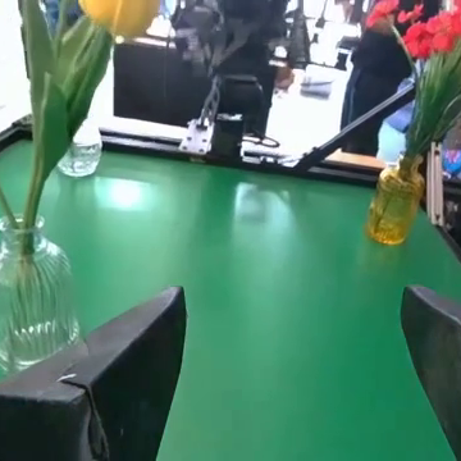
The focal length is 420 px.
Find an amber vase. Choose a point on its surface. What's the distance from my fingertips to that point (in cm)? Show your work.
Where the fingertips would meet: at (295, 306), depth ≈ 11.0 cm
Amber vase: at (401, 183), depth ≈ 58.3 cm
Forward = object depth - fingertip depth = 58.3 - 11.0 = 47.3 cm
Right of the fingertips ≈ 19.4 cm
Down from the fingertips ≈ -9.0 cm
Straight-line distance = sqrt(forward^2 + right^2 + down^2) = sqrt(47.3^2 + 19.4^2 + (-9.0)^2) = 51.9 cm
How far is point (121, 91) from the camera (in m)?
1.81
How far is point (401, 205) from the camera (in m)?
0.59
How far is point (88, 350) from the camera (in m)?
0.07
